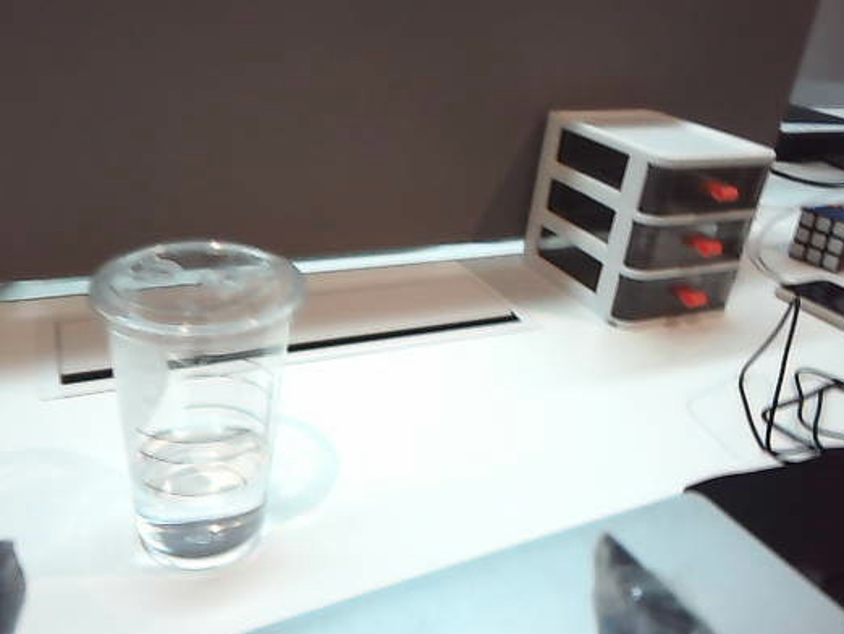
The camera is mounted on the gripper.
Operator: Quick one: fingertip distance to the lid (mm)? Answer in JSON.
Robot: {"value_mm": 249}
